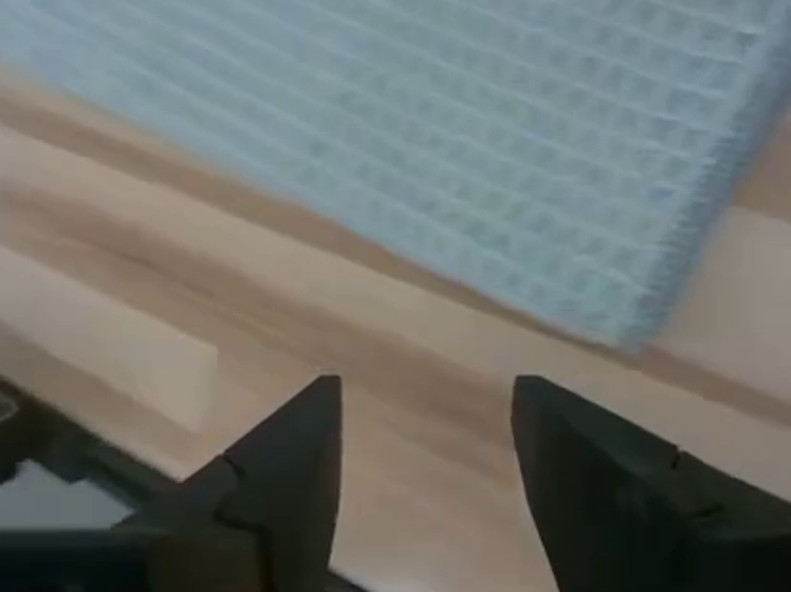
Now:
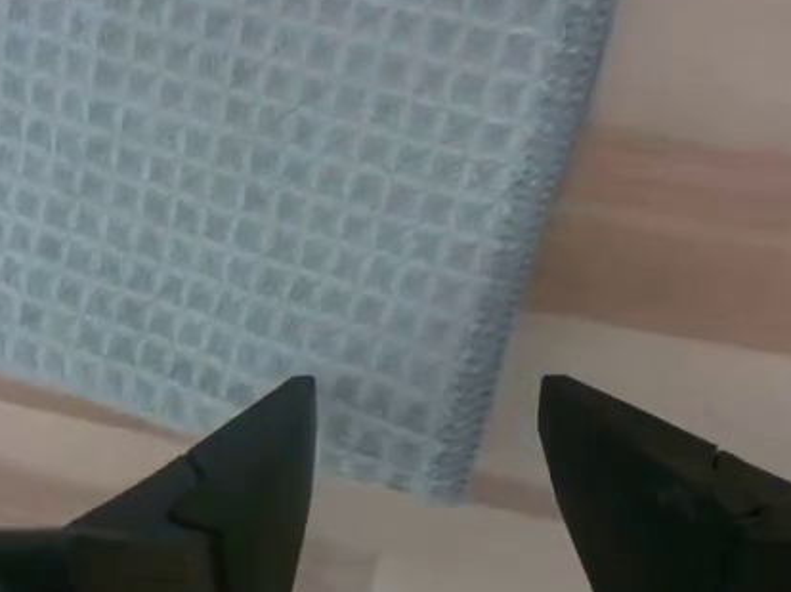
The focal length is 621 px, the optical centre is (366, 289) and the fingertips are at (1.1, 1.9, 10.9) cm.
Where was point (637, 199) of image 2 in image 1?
out of view
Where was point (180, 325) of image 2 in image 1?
[437, 176]
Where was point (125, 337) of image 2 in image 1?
[391, 175]
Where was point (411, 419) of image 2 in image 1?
[619, 265]
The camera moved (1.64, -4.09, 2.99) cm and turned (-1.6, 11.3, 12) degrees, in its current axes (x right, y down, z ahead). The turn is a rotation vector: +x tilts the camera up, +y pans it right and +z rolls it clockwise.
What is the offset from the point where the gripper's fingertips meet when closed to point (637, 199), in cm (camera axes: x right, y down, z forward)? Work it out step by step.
Match in image 1: out of view, so can't triangulate
Depth by eye ≈ 11.3 cm
Right of the camera = (x − centre x) × depth ÷ focal length = (637 − 366) × 11.3 ÷ 621 = 4.9 cm
Down from the camera = (y − centre y) × depth ÷ focal length = (199 − 289) × 11.3 ÷ 621 = -1.6 cm
Offset = (right, down, depth) − fingertips = (4.9, -1.6, 11.3) − (1.1, 1.9, 10.9) = (3.8, -3.5, 0.4) cm
Would the fingertips close on that exact spot? no
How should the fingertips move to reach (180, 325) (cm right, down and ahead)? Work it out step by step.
Match in image 1: (437, 176)
Lens distortion: small
With the camera's turn undone = (437, 176) rotated by (1.6, -11.3, -12) degrees = (288, 158)
Shift in y = 158 − 325 = -167 px
Pixels from centre = 158 − 289 = -131 px
Depth = (focal length × move down − pixels from centre × move ahead) ÷ shift = (621 × (-4.09) − (-131) × 2.99) ÷ (-167) = (-2539.89 − (-391.69)) ÷ (-167) = -2148.2 ÷ (-167) = 12.9 cm
Right of the camera = (x − centre x) × depth ÷ focal length = (180 − 366) × 12.9 ÷ 621 = -3.9 cm
Down from the camera = (y − centre y) × depth ÷ focal length = (325 − 289) × 12.9 ÷ 621 = 0.7 cm
Offset = (right, down, depth) − fingertips = (-3.9, 0.7, 12.9) − (1.1, 1.9, 10.9) = (-5.0, -1.2, 2.0) cm
Would the fingertips close on that exact spot? no
